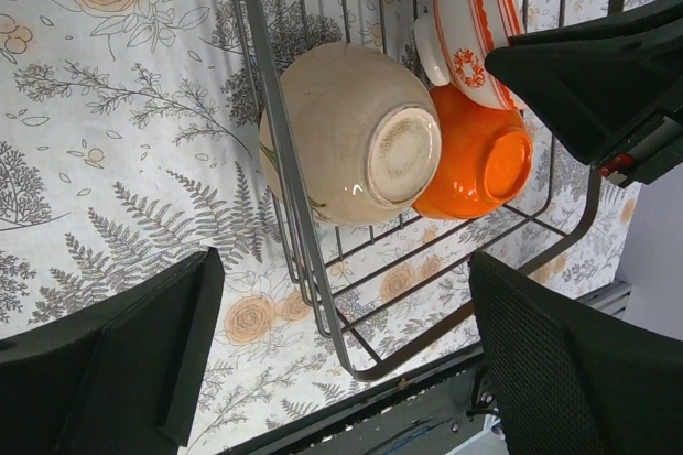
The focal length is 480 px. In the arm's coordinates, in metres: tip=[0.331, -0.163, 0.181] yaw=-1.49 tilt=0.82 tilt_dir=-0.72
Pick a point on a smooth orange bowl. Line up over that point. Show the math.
Smooth orange bowl: at (476, 162)
Going straight down, the gripper lands at: (169, 149)
Error right in the picture ≈ 0.185 m
Error up in the picture ≈ -0.021 m
Picture right, in the arm's axes = (cos(yaw), sin(yaw)) = (cos(-1.49), sin(-1.49)) = (0.081, -0.997)
Picture up, in the arm's axes = (-sin(yaw), cos(yaw)) = (0.997, 0.081)
Move = error right * picture right + error up * picture up = 0.185 * (0.081, -0.997) + (-0.021) * (0.997, 0.081) = (-0.006, -0.186) m
Target = tip + move = (0.331, -0.163) + (-0.006, -0.186) = (0.325, -0.349) m
Length of the move = sqrt((-0.006)^2 + (-0.186)^2) = 0.186 m
Lined up before the move (within 0.02 m)? 0.186 >= 0.02, so no
